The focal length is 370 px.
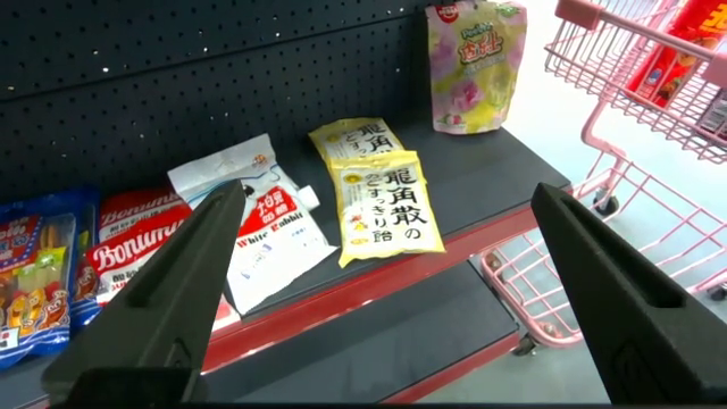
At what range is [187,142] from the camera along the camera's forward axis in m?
0.559

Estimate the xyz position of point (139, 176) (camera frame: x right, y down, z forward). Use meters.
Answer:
(-0.338, -0.056, 0.560)

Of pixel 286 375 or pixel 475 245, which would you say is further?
pixel 286 375

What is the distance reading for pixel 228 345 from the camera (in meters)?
0.423

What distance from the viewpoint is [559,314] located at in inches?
37.76

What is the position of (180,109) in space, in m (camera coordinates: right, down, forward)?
(-0.258, -0.147, 0.521)

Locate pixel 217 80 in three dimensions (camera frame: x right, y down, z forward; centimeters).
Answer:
(-20.2, -18.6, 51.5)

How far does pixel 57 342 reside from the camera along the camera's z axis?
378 mm

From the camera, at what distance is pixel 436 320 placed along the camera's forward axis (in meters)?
0.843

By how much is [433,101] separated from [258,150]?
301 mm

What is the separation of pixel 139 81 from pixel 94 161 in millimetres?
138

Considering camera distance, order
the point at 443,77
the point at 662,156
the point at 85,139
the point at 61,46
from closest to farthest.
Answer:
the point at 61,46, the point at 85,139, the point at 443,77, the point at 662,156

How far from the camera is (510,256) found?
1.067 metres

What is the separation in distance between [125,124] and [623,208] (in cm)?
139.9

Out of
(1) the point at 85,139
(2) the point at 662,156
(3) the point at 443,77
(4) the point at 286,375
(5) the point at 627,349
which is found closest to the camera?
(5) the point at 627,349

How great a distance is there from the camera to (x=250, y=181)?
1.636 ft

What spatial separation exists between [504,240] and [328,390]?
1.528 ft

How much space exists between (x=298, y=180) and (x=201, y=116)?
166mm

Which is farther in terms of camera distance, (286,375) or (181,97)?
(286,375)

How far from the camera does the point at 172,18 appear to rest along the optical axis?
44.3 cm

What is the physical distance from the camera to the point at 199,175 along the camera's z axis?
49.2cm

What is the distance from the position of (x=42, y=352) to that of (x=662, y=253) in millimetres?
1507
